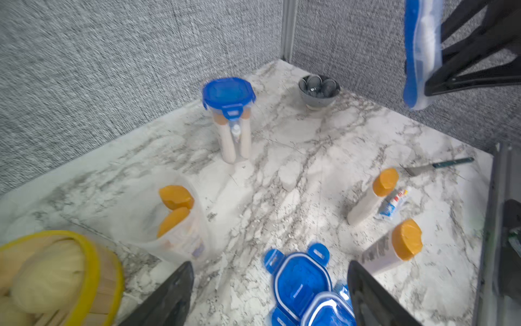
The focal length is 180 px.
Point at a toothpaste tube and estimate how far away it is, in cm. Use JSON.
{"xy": [386, 214], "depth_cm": 32.7}
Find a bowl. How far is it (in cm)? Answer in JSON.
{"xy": [315, 103], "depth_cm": 47.6}
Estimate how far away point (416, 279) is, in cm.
27.9
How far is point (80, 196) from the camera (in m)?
0.33
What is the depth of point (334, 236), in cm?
31.2
